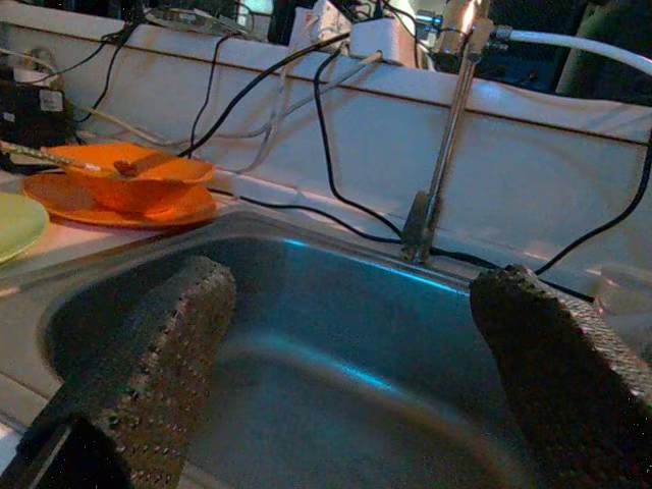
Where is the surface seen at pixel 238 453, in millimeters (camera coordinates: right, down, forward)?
(-88, 213, 408)

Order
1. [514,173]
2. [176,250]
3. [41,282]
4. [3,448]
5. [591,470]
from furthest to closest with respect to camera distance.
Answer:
[514,173] > [176,250] > [41,282] > [3,448] > [591,470]

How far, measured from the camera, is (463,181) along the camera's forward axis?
1.774ft

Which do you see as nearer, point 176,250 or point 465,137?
point 176,250

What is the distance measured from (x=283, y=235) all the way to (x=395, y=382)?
0.24 m

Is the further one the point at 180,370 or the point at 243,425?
the point at 243,425

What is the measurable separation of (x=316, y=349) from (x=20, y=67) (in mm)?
745

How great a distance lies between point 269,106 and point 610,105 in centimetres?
42.8

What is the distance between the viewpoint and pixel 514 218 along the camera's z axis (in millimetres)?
526

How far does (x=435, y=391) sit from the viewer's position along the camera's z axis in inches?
20.02

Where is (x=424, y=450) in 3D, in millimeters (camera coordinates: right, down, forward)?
(111, 239, 465)

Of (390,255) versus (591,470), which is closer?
(591,470)

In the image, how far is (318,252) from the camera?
52.8 cm

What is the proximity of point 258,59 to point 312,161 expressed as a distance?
164mm

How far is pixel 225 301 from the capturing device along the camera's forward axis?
0.304 feet

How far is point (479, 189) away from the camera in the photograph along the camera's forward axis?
535mm

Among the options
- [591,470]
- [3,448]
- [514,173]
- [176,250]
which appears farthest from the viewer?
[514,173]

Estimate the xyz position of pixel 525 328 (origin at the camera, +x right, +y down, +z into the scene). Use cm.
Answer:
(4.0, 1.7, 8.1)

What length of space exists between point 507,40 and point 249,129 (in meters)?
0.41

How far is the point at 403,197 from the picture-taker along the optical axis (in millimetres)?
566

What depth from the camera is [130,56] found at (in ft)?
2.23

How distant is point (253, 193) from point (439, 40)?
1.313 ft

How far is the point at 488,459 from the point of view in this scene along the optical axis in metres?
0.46
